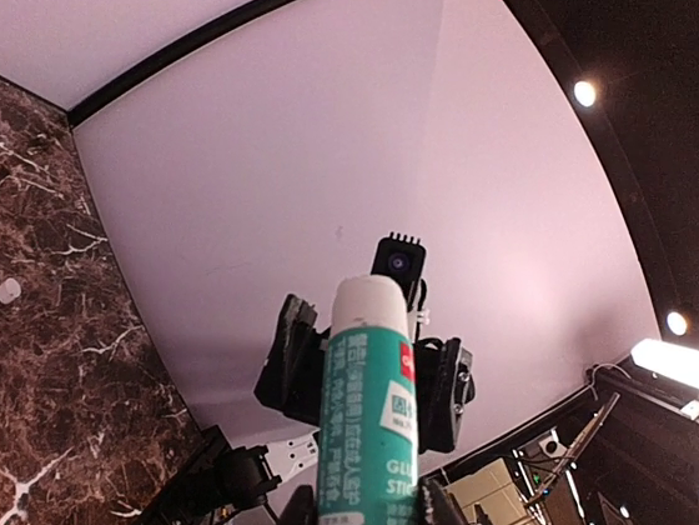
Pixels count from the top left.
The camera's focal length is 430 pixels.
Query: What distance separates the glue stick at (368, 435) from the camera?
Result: Approx. 84mm
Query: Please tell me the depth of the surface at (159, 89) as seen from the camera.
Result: Approx. 800mm
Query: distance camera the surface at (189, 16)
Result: Approx. 722mm
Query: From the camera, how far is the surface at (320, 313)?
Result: Approx. 784mm
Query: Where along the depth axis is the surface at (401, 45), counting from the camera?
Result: Approx. 788mm
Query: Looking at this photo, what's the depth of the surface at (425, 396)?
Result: Approx. 255mm
